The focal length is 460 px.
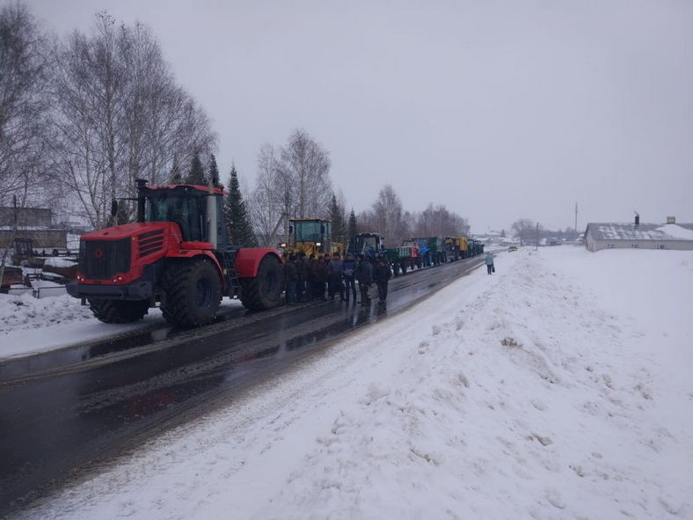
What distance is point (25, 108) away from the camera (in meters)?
13.8

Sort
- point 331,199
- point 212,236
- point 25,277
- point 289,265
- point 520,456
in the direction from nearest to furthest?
point 520,456 < point 212,236 < point 289,265 < point 25,277 < point 331,199

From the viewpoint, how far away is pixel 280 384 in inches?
265

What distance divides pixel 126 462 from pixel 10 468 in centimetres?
103

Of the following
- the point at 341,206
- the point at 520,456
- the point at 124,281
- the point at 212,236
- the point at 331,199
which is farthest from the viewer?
the point at 341,206

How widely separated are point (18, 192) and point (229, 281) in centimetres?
737

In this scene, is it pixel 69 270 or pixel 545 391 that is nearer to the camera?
pixel 545 391

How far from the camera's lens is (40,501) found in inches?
148

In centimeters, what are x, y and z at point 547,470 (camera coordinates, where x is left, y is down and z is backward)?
(-184, 192, -420)

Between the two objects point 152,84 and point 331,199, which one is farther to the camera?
point 331,199

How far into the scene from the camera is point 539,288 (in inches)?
615

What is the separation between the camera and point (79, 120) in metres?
16.0

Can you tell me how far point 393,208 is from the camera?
68.6 meters

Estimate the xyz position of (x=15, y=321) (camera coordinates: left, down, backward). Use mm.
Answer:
(7748, 1440, -10742)

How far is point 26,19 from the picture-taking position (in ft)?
46.7

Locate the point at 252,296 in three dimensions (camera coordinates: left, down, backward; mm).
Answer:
(2757, 1062, -13516)

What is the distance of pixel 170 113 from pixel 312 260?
8454mm

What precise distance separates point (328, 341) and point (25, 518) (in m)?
6.46

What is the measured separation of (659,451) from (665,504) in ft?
3.97

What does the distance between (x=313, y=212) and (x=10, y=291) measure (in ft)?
71.1

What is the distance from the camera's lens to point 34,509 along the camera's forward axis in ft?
11.9

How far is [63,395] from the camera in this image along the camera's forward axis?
6289mm

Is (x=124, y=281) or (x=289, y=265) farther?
(x=289, y=265)
